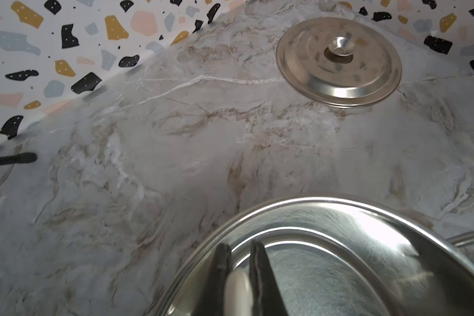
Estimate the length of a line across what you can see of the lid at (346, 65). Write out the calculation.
Physical span ≈ 26.2 cm
Edge pixels: (279, 39), (398, 85)
Span in the image = √((398 − 279)² + (85 − 39)²) = 128 px
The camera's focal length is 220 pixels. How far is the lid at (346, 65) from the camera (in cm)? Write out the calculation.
Depth = focal length × physical span / span in the image = 220 × 26.2 / 128 = 45.0 cm
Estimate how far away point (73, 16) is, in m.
0.394
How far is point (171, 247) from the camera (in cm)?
31.6
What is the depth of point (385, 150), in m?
0.378
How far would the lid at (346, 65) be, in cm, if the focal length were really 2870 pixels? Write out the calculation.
Depth = focal length × physical span / span in the image = 2870 × 26.2 / 128 = 587.5 cm
